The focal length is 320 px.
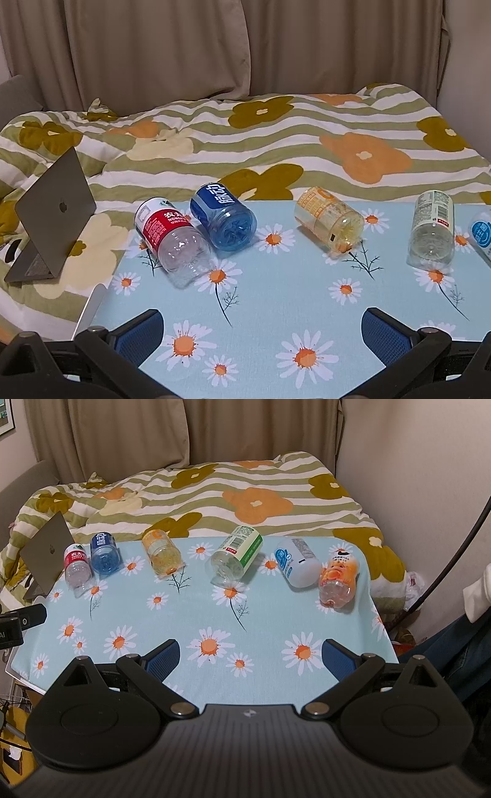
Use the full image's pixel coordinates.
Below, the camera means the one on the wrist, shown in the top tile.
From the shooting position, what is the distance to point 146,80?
4.807 feet

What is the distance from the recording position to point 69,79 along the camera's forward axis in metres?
1.41

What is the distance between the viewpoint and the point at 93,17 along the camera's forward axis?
1.25 meters

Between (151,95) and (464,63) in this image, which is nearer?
(464,63)

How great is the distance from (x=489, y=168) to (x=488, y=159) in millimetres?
298

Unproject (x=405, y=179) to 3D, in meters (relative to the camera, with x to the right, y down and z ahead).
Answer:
(0.452, -0.069, 0.824)

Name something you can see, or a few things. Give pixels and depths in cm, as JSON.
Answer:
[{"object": "flowered quilt", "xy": [353, 145], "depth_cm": 97.6}, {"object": "blue cup", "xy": [224, 217], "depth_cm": 40.0}, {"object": "daisy tablecloth", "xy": [310, 298], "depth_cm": 35.0}]

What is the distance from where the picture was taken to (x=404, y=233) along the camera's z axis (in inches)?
16.41

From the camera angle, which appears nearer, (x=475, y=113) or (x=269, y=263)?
(x=269, y=263)

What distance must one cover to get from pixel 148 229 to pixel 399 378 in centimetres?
38.1

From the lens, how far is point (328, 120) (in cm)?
109.2

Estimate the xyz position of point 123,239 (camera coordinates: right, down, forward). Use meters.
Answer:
(-0.306, 0.093, 0.750)

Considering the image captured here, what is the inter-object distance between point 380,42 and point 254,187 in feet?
3.71

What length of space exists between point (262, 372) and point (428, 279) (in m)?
0.24

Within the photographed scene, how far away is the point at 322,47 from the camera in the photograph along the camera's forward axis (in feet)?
4.51

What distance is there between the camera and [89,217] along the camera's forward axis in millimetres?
828

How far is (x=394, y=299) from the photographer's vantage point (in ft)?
1.09

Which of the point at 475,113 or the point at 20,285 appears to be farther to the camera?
the point at 475,113
